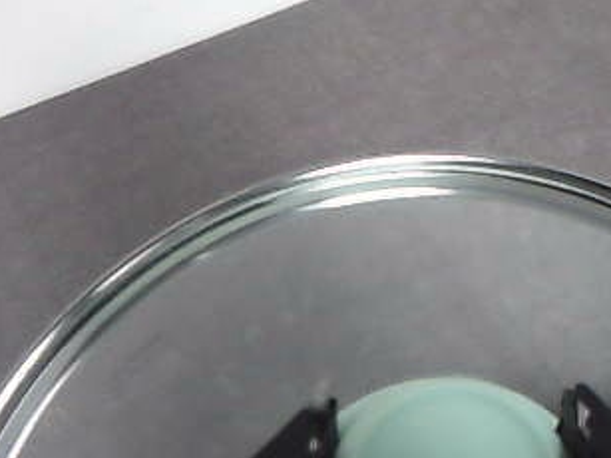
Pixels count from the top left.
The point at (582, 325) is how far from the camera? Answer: 160 mm.
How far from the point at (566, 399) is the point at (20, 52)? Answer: 497 mm.
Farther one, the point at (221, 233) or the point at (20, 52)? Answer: The point at (20, 52).
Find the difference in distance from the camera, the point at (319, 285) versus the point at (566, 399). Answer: 54 mm.
